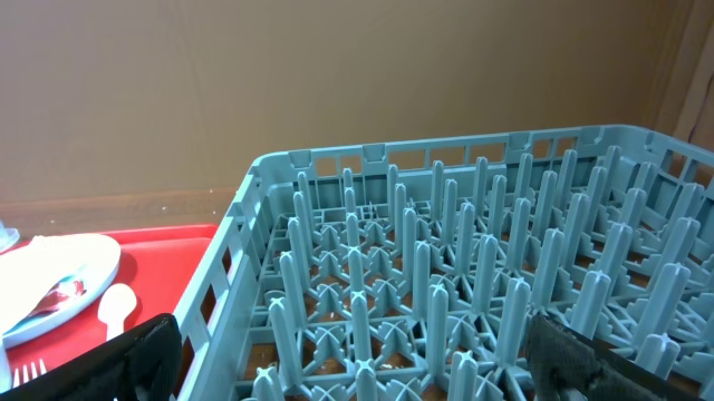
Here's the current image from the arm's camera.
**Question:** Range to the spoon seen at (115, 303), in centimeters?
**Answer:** 36.1

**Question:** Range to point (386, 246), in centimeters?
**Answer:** 41.5

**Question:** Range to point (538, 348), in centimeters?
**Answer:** 8.9

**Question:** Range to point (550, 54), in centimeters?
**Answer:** 55.3

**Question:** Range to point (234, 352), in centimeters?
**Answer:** 27.7

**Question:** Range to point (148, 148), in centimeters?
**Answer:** 59.2

